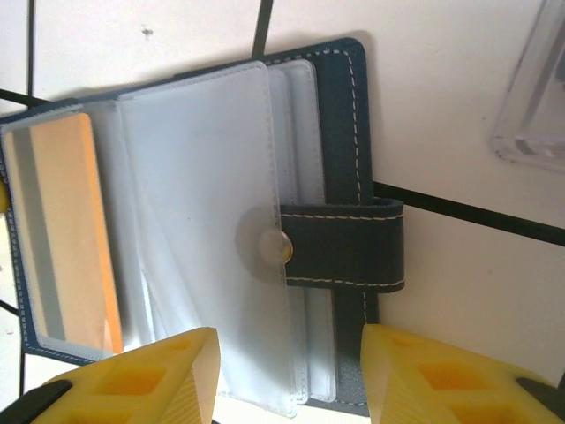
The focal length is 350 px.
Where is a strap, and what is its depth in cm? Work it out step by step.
Position in the image: (349, 246)
Opposite edges: (293, 246), (404, 244)
Span in pixels = √((404 − 293)² + (246 − 244)²) = 111 px
True span ≈ 2.7 cm
Depth = focal length × true span / span in pixels = 350 × 2.7 / 111 = 8.5 cm
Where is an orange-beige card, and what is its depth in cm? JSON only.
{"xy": [75, 221], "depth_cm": 12.5}
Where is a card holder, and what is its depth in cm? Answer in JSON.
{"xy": [344, 132], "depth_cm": 8.9}
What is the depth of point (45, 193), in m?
0.131
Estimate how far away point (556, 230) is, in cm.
8.0
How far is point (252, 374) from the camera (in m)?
0.107
